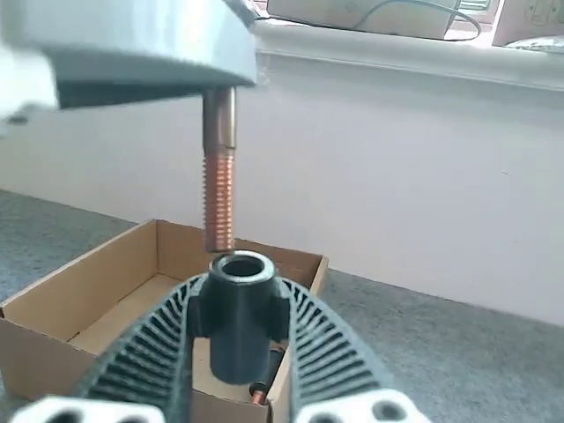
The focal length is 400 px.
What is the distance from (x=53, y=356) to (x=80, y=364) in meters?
0.018

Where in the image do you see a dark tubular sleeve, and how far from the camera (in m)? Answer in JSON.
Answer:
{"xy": [239, 330], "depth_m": 0.109}

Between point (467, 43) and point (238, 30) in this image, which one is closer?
point (238, 30)

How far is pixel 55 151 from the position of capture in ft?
1.865

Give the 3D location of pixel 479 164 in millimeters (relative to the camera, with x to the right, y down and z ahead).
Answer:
(203, -39, 401)

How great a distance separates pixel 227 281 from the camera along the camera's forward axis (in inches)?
4.15

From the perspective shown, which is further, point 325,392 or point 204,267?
point 204,267

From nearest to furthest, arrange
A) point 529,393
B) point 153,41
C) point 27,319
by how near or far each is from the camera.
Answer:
point 153,41, point 27,319, point 529,393

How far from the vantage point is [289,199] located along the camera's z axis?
0.475 metres

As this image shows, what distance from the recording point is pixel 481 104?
38.7 cm

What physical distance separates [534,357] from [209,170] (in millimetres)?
392

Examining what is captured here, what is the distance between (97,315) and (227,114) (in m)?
0.295

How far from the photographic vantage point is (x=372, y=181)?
1.446ft

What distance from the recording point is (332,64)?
16.44 inches

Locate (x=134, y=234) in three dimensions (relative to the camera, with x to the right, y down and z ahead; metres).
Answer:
(-0.127, 0.028, 0.365)

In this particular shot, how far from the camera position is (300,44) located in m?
0.405

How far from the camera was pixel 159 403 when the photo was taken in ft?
0.258

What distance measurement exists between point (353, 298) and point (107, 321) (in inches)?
9.50
